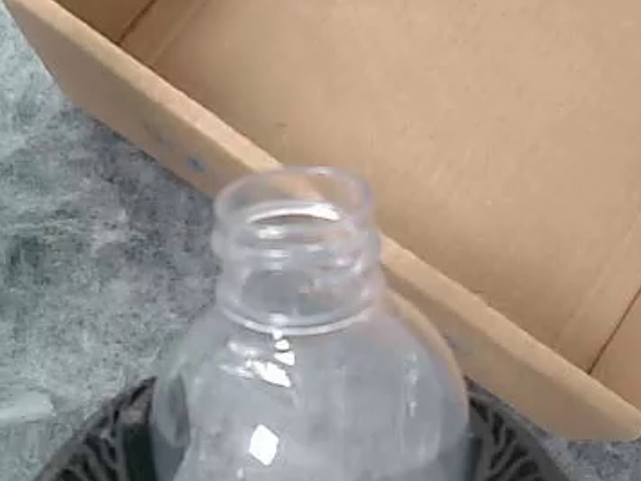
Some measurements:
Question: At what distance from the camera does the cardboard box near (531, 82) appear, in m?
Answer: I'd estimate 0.231 m.

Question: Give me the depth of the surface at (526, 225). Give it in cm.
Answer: Maybe 22.0 cm.

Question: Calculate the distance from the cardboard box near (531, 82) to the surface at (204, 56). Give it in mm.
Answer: That's roughly 92 mm.

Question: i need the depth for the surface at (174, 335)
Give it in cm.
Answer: Roughly 20.7 cm.

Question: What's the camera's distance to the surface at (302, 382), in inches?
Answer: Maybe 4.4 in.

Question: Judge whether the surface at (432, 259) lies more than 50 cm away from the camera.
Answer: nope

